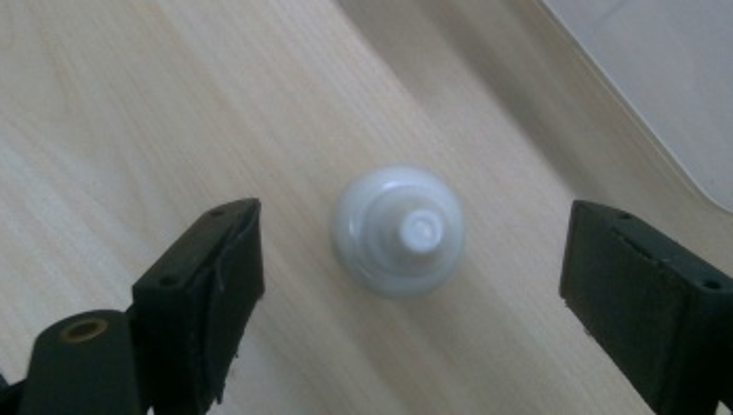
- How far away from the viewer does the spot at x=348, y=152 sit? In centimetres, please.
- about 15.1 cm
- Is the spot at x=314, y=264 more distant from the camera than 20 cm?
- no
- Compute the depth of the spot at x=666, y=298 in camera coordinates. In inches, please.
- about 2.7 in
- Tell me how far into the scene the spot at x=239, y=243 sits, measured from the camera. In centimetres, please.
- about 8.5 cm
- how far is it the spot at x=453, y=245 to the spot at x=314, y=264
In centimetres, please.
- about 4.6 cm
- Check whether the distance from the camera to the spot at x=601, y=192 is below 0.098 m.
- no
